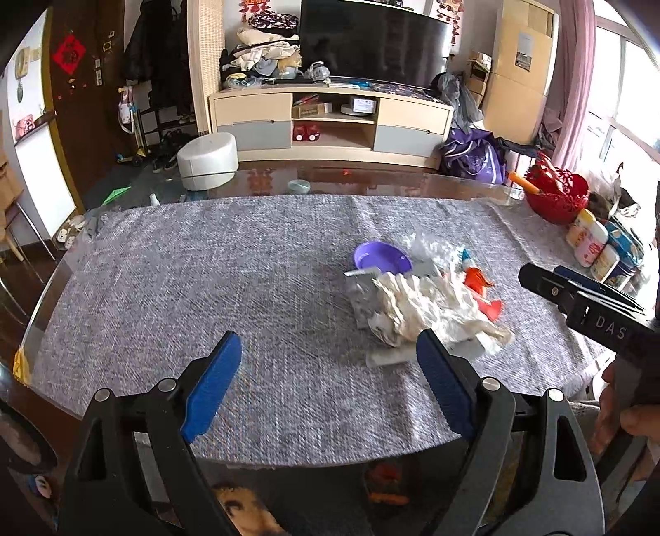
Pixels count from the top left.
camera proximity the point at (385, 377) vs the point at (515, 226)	point at (385, 377)
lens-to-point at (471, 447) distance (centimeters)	4.5
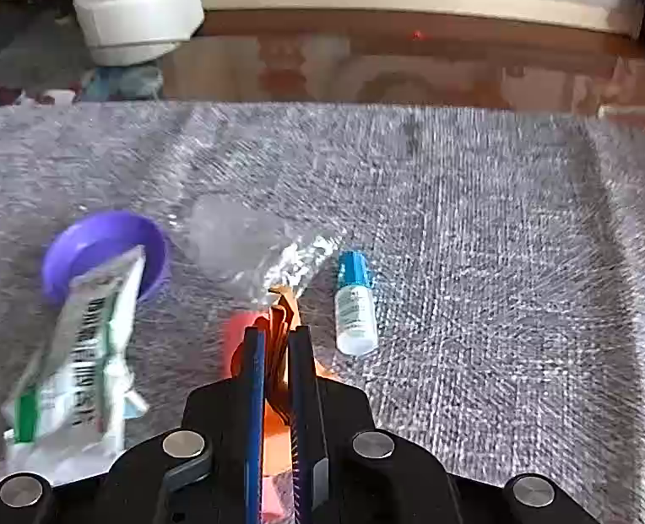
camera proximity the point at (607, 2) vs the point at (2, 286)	point at (2, 286)
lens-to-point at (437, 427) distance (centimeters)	22.3
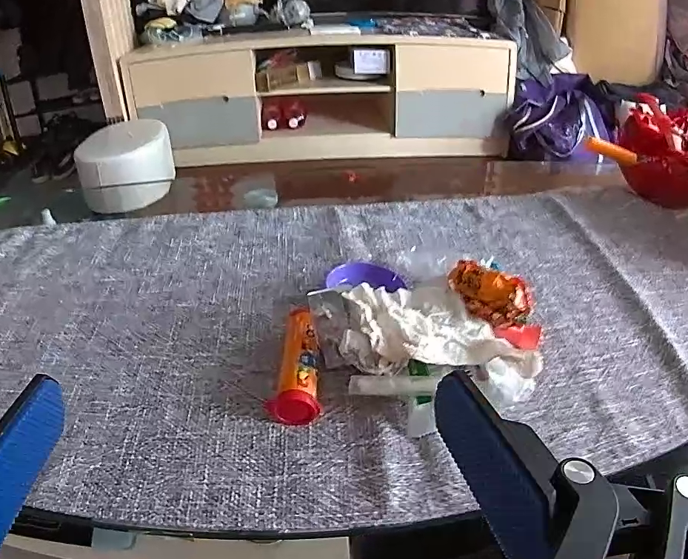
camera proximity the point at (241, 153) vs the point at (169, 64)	point at (169, 64)
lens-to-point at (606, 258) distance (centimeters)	47.1
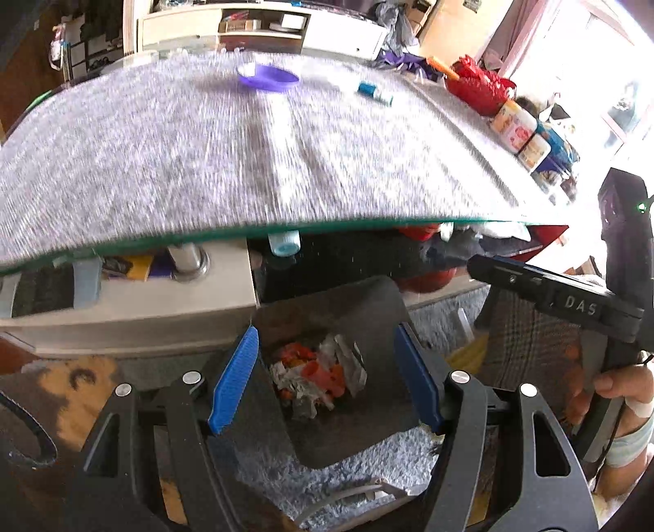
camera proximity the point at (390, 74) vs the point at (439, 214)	point at (439, 214)
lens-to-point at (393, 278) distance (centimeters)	36.5
